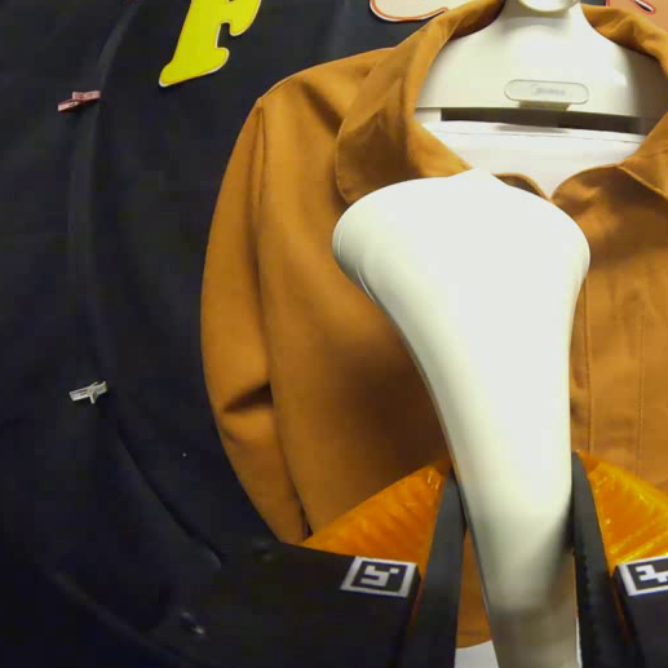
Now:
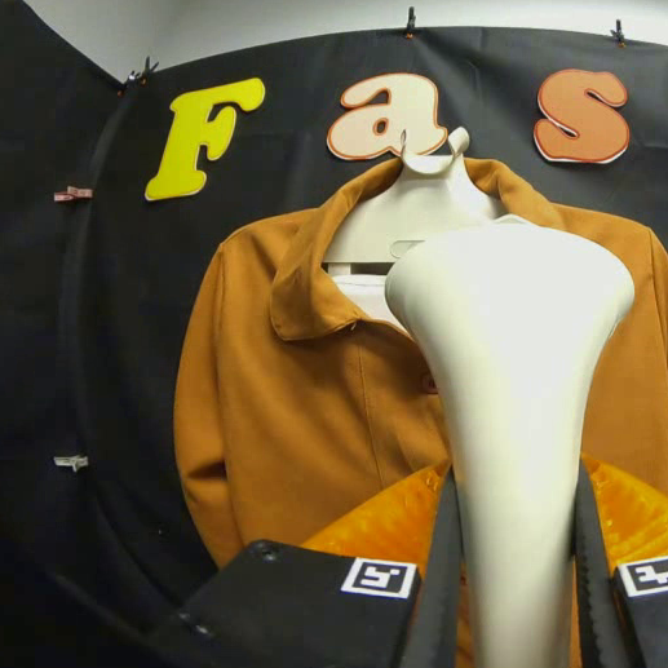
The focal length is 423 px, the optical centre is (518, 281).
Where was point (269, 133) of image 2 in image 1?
[301, 2]
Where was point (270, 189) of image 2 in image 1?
[304, 56]
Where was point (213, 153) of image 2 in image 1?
[237, 28]
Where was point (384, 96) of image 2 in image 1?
out of view
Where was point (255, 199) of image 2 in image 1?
[286, 71]
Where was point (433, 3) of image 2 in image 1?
out of view
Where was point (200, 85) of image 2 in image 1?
out of view
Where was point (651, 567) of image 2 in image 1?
on the gripper
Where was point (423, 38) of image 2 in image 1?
out of view
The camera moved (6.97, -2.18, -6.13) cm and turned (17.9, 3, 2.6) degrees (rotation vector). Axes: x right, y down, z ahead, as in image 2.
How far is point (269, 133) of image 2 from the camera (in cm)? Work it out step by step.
Same point in image 1: (301, 2)
Lens distortion: too large to triangulate
Estimated depth ≈ 71.4 cm
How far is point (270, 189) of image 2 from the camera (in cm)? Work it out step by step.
Same point in image 1: (304, 56)
Lens distortion: too large to triangulate
Estimated depth ≈ 69.7 cm
